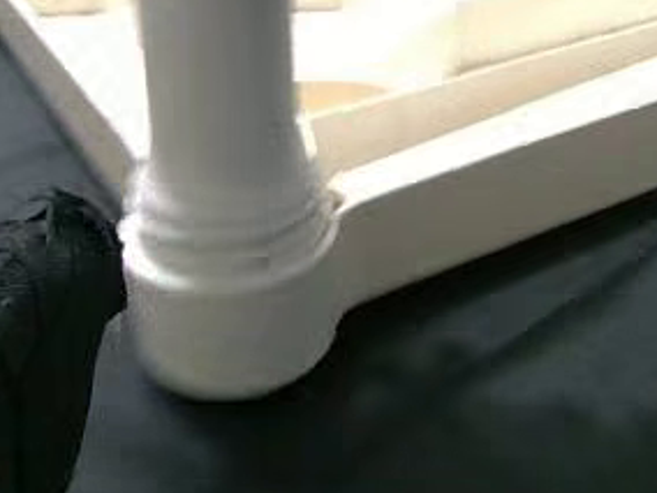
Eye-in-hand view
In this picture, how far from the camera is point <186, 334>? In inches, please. Somewhere near 8.5 in.
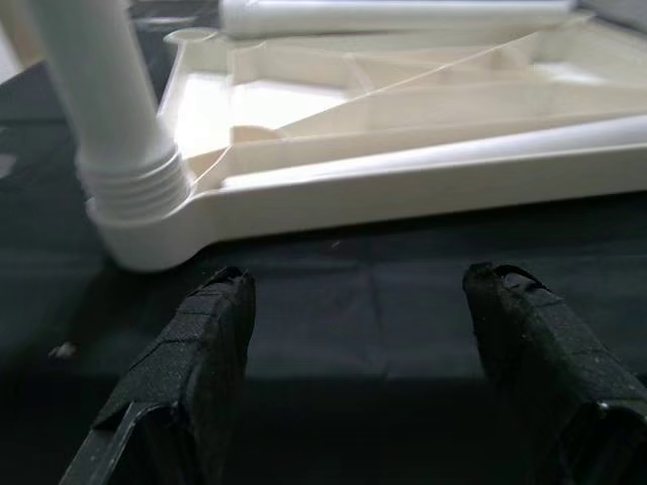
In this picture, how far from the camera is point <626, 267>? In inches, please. Somewhere near 7.6 in.
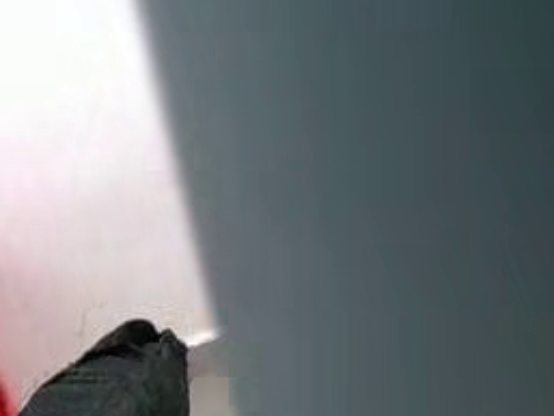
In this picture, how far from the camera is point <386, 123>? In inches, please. Somewhere near 1.5 in.
